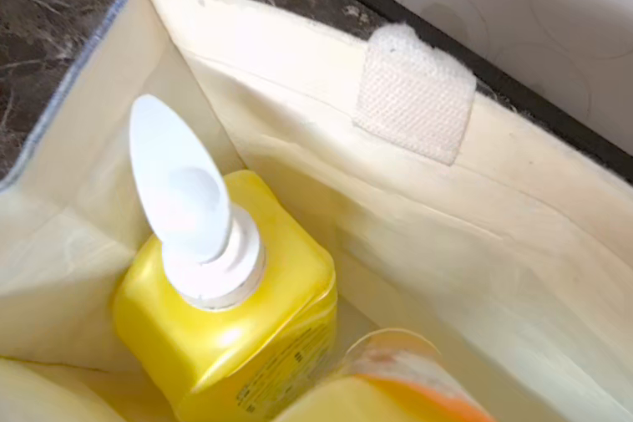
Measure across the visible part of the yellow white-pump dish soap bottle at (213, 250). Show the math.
True span ≈ 8.7 cm
Endpoints: (118, 337), (274, 195)
Span in pixels = √((274 - 118)² + (337 - 195)²) = 211 px
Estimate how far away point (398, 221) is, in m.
0.256
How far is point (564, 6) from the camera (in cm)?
46.8
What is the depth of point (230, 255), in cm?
19.4
